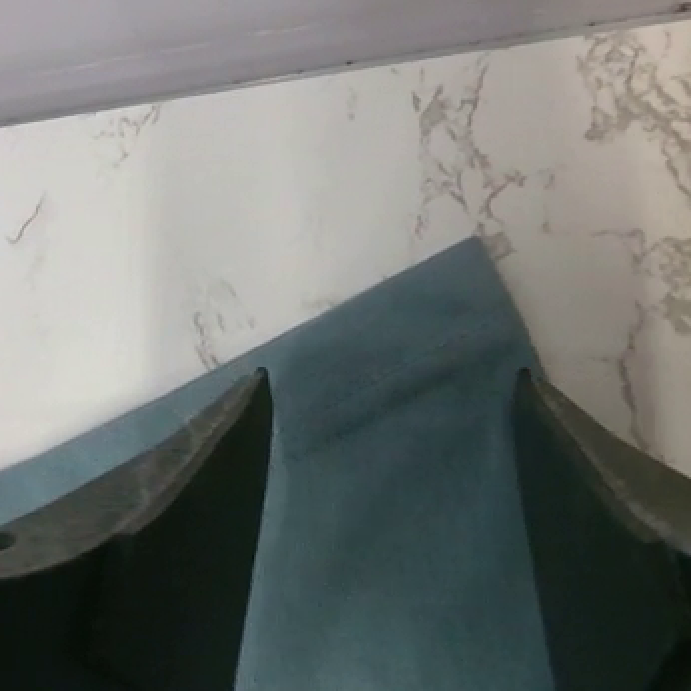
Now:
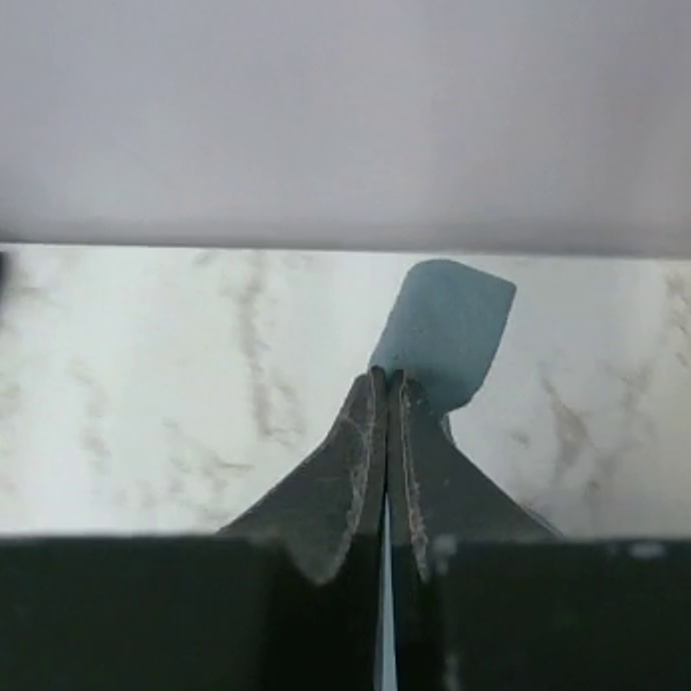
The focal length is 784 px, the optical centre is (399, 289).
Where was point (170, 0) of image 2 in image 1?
out of view
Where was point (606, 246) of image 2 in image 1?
[296, 58]
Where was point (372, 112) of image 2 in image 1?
out of view
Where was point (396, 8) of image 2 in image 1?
out of view
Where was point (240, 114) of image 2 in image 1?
out of view
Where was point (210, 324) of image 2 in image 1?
out of view
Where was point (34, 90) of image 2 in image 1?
out of view
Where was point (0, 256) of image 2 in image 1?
out of view
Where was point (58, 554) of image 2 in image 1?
on the gripper
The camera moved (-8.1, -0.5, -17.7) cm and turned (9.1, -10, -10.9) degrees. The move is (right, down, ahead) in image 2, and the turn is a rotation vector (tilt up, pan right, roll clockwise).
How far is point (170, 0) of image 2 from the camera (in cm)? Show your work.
In image 1: out of view, so can't triangulate
Depth: about 25.7 cm
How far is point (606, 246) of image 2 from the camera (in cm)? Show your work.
In image 1: (296, 58)
Lens distortion: small
Without the rotation = (296, 58) rotated by (-9.1, 10, 10.9) degrees = (466, 187)
Disparity in x = 466 - 606 = -140 px
Pixels from centre = 466 - 399 = 67 px
Depth = (focal length * move right - pixels from centre * move ahead) / disparity = (784 * (-8.1) - 67 * (-17.7)) / (-140) = (-6350.4 - (-1185.9)) / (-140) = -5164.5 / (-140) = 36.9 cm
